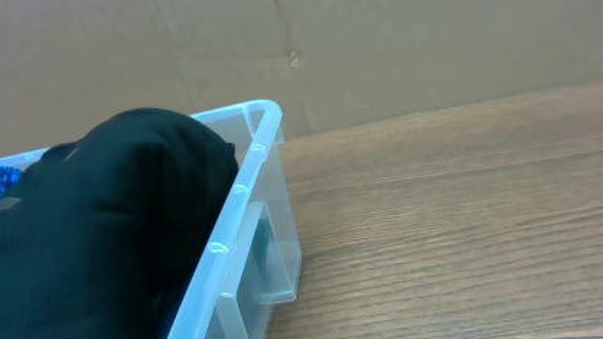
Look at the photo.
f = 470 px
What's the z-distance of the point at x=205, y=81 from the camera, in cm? 63.6 centimeters
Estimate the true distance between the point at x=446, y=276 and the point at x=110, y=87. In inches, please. 20.4 inches
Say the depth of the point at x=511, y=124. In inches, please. 20.3 inches
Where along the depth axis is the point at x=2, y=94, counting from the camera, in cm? 68.0 centimeters
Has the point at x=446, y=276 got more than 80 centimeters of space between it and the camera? no
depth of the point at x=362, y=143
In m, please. 0.575 meters
